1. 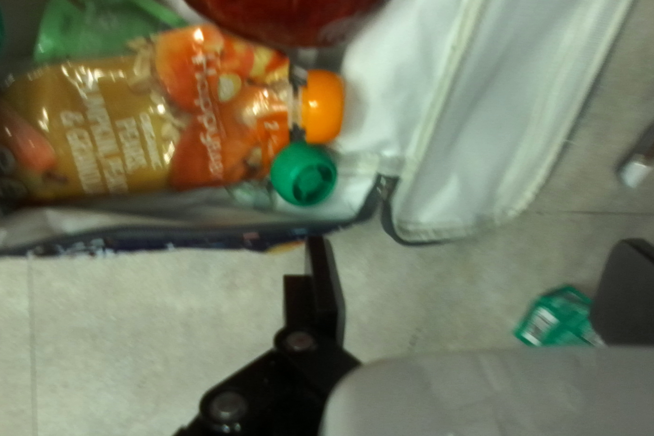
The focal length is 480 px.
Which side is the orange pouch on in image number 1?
left

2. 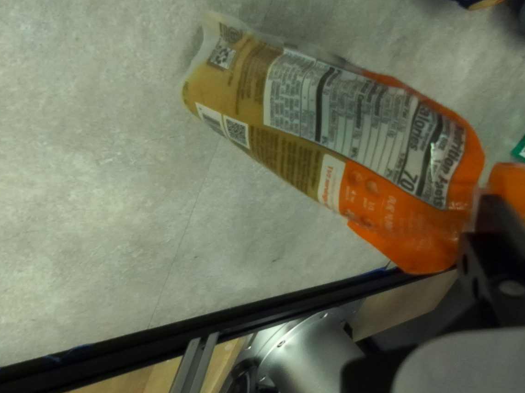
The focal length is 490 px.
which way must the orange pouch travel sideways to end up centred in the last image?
left

